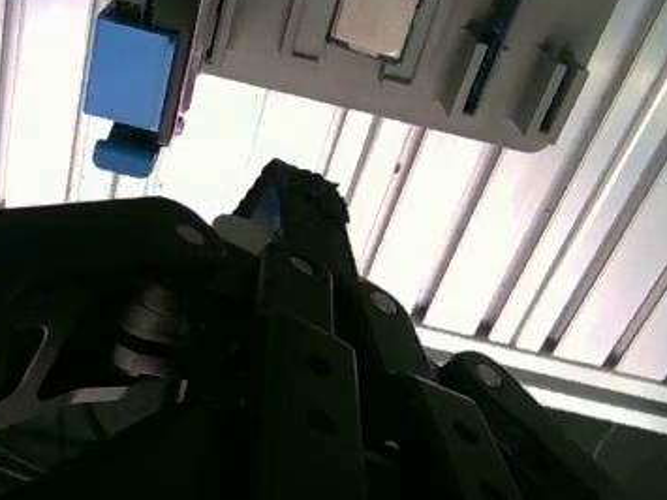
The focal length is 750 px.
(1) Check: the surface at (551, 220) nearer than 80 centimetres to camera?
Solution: Yes.
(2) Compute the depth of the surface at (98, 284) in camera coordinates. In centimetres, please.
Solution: Approximately 9.5 centimetres.
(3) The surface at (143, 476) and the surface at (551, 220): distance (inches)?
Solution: Approximately 14.1 inches.
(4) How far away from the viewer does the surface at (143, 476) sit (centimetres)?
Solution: Approximately 7.3 centimetres.
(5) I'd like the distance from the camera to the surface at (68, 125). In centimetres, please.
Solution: Approximately 36.2 centimetres.
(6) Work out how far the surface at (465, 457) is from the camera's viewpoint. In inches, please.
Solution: Approximately 3.6 inches.
